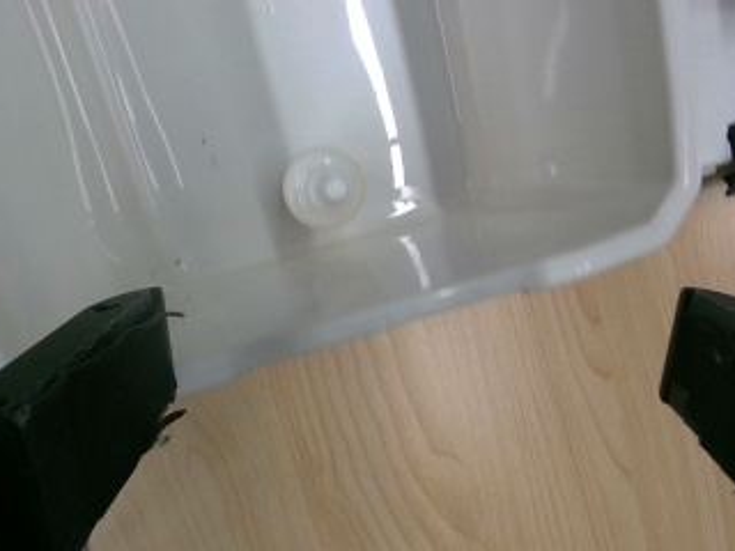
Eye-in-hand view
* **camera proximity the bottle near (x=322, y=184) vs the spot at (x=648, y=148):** The spot at (x=648, y=148)
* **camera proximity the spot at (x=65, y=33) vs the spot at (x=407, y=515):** The spot at (x=65, y=33)
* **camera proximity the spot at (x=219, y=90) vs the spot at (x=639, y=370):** The spot at (x=219, y=90)
